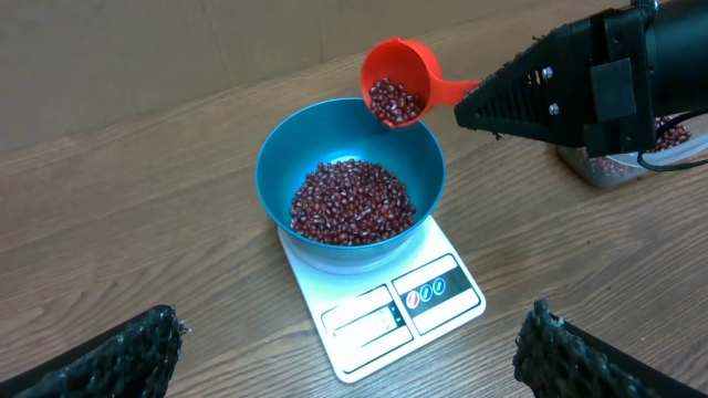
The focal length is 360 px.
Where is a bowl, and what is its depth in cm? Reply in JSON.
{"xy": [333, 133], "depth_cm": 38.2}
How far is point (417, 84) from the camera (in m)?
0.272
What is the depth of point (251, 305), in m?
0.353
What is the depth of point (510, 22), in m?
0.619
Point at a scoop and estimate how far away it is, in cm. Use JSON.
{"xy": [402, 61], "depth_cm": 26.9}
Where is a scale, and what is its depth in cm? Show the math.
Location: (384, 307)
Endpoints: (309, 308), (453, 248)
Size in the image = √((453 - 309)² + (308 - 248)²) = 156 px
True size ≈ 15.0 cm
Depth = focal length × true size / size in the image = 360 × 15.0 / 156 = 34.6 cm
